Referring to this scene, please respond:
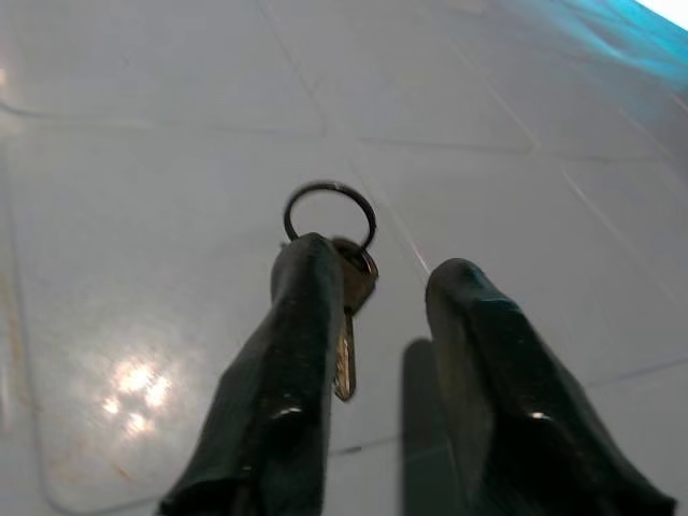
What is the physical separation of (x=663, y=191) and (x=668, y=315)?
0.296 ft

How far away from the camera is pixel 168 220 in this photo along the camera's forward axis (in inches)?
4.56

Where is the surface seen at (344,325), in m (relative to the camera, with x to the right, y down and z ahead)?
(0.000, 0.018, 0.110)

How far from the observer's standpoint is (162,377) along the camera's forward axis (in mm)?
92

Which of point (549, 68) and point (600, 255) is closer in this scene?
point (600, 255)

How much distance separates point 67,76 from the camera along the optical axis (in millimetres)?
132

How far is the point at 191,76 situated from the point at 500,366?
139mm

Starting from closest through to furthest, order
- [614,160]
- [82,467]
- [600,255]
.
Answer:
[82,467]
[600,255]
[614,160]

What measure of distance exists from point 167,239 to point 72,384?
0.133ft

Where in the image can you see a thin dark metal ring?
(330, 216)

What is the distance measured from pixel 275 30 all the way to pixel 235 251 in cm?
12.0

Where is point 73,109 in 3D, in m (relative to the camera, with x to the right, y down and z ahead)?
(-0.078, -0.042, 0.126)

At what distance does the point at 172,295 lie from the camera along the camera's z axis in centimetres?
10.4

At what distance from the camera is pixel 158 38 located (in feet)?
0.52

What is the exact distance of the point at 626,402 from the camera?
0.429ft

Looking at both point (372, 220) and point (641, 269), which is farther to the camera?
point (641, 269)

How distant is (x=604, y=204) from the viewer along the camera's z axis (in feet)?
0.65

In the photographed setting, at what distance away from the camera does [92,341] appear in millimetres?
93
